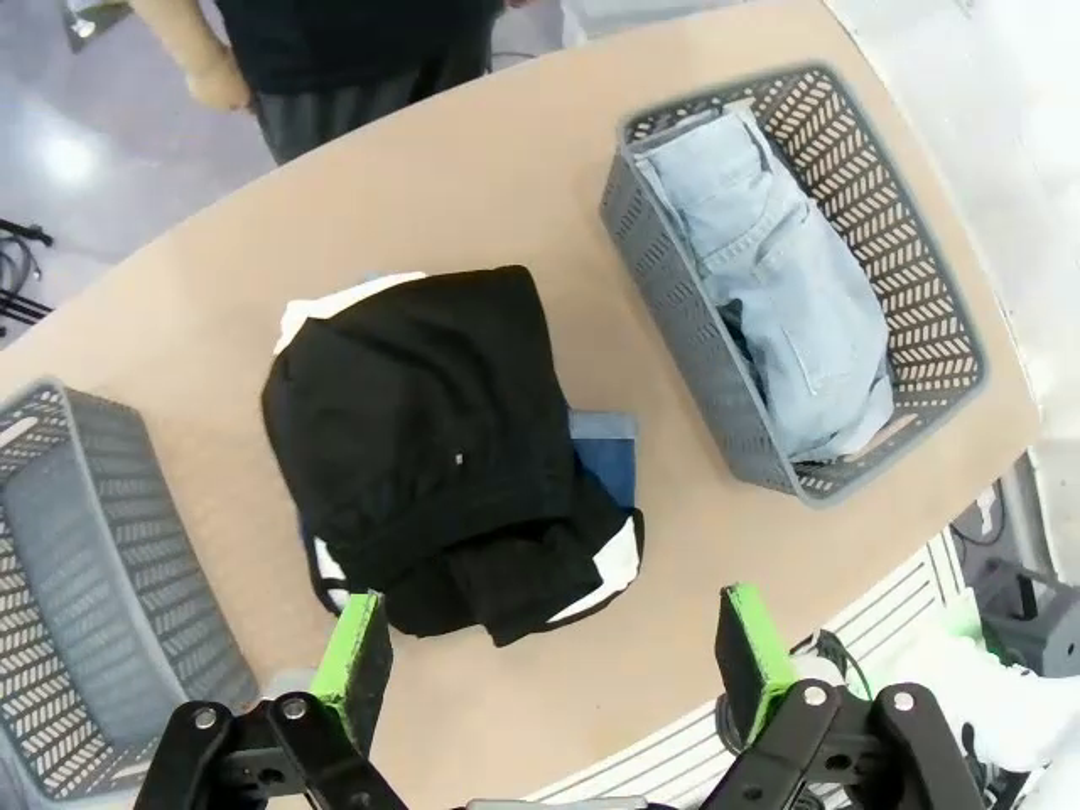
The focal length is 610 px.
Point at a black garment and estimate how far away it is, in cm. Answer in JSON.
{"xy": [297, 46], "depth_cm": 52.0}
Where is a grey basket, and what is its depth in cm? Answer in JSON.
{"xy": [804, 108], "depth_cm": 46.2}
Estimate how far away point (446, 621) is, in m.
0.436
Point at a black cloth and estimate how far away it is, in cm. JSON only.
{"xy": [417, 422], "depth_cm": 36.6}
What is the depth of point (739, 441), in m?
0.443
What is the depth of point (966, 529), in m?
1.499
